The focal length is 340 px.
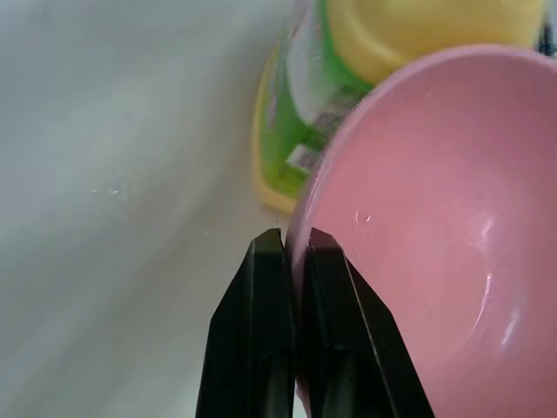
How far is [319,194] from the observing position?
77 millimetres

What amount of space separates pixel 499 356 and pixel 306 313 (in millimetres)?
121

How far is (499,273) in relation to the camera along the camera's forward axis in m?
0.144

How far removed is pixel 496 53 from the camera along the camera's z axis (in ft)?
0.284

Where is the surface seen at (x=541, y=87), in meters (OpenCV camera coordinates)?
(0.079, -0.036, 0.101)

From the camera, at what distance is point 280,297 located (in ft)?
0.209

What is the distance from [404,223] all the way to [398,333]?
75 mm

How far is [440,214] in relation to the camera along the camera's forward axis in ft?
0.446

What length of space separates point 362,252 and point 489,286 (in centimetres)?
6.4

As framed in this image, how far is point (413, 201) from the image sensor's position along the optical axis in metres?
0.131

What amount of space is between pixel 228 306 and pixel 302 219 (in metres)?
0.025

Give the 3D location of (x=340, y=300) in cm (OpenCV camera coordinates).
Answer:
(1.3, 1.7, 6.4)

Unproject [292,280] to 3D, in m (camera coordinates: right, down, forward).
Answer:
(0.004, 0.016, 0.075)

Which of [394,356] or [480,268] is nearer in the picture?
[394,356]

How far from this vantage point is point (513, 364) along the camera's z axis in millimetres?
141

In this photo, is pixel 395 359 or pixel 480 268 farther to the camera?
pixel 480 268

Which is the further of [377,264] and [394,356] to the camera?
[377,264]

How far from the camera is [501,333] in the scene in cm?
14.3

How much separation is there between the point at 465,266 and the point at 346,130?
99mm

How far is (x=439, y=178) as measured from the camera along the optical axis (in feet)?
0.433

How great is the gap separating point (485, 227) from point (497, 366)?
0.189ft
